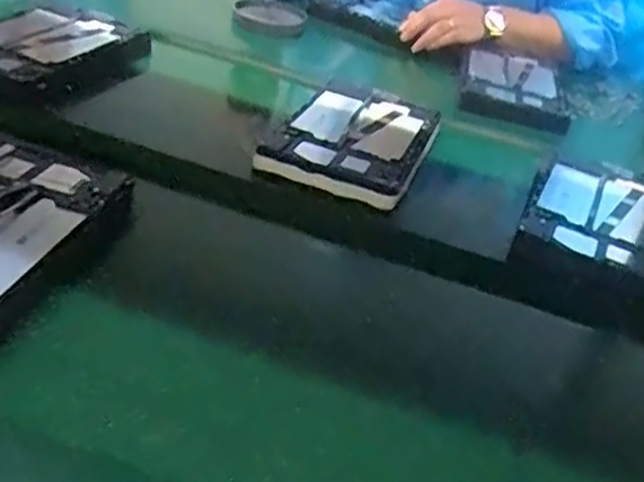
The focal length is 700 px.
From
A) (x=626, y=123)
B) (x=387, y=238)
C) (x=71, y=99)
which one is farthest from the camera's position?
(x=626, y=123)

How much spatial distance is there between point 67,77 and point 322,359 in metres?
0.472

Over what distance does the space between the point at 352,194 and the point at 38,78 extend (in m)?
0.402

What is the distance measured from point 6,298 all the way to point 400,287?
1.182 feet

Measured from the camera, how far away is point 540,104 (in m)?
0.948

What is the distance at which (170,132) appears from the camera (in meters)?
1.024

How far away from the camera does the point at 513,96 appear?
947 mm

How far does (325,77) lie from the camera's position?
1.200 m

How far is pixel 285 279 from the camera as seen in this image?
2.175ft

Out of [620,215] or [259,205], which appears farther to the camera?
[620,215]

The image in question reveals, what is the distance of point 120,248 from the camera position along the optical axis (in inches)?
22.91

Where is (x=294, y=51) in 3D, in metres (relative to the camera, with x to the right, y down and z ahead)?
(-0.043, -0.304, 1.128)

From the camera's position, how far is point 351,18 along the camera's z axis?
3.718ft

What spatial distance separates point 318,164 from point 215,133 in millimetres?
398

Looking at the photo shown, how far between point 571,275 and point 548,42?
66.5 centimetres

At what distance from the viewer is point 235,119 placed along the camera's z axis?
3.612ft

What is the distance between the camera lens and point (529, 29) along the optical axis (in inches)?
46.49

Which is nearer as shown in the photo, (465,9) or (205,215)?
(205,215)

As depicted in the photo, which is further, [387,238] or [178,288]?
[387,238]

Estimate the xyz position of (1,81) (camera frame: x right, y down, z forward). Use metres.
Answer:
(-0.357, -0.178, 0.801)

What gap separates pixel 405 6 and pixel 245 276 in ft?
2.499

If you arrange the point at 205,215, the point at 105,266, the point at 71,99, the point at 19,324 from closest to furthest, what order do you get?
1. the point at 19,324
2. the point at 105,266
3. the point at 205,215
4. the point at 71,99

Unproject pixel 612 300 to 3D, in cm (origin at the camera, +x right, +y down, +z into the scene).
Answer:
(27.8, 5.7, 65.8)
